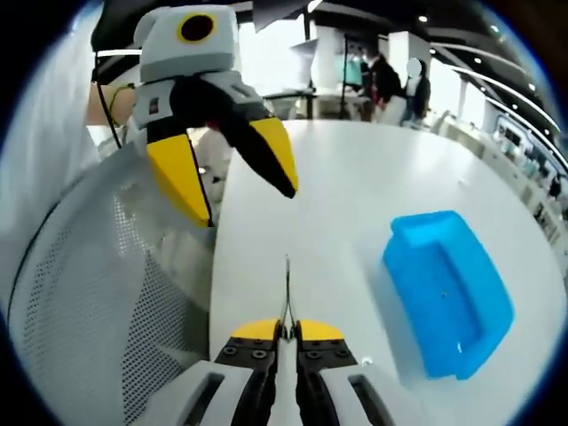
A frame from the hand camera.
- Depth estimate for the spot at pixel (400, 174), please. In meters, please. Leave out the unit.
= 0.334
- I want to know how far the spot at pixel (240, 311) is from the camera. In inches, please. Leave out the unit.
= 6.4
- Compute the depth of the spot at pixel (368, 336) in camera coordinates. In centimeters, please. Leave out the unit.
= 13.8
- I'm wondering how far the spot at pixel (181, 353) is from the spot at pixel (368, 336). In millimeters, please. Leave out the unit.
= 176
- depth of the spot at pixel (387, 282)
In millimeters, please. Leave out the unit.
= 175
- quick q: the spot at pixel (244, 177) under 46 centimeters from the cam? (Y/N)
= Y
